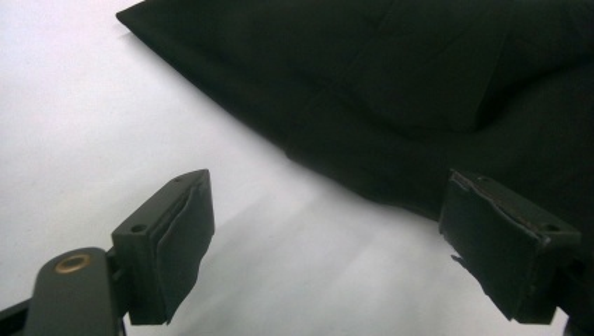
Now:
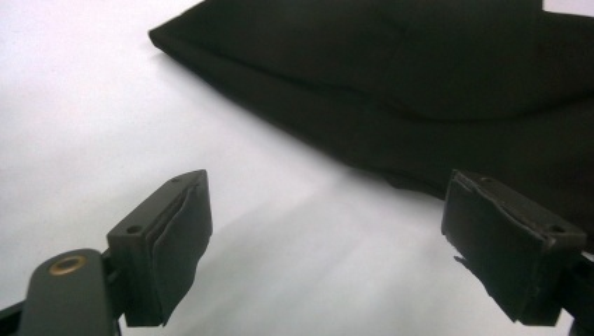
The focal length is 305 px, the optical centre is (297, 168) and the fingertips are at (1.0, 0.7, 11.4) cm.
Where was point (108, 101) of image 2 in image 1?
[86, 94]
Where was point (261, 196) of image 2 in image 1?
[252, 195]
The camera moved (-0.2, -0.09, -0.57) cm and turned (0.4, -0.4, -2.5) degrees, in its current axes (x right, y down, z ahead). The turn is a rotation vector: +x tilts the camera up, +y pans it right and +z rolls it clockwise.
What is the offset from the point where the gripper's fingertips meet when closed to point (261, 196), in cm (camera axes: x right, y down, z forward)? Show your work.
In image 1: (252, 195)
Lens distortion: small
Corrected for the turn = (252, 195) rotated by (-0.4, 0.4, 2.5) degrees = (253, 195)
Parallax in x = 253 - 261 = -8 px, too small to triangulate
Depth ~ 13.5 cm
Right of the camera = (x - centre x) * depth / focal length = (261 - 297) * 13.5 / 305 = -1.6 cm
Down from the camera = (y - centre y) * depth / focal length = (196 - 168) * 13.5 / 305 = 1.2 cm
From the fingertips = (right, down, depth) - fingertips = (-1.6, 1.2, 13.5) - (1.0, 0.7, 11.4) = (-2.6, 0.5, 2.1) cm
Between the fingers? no
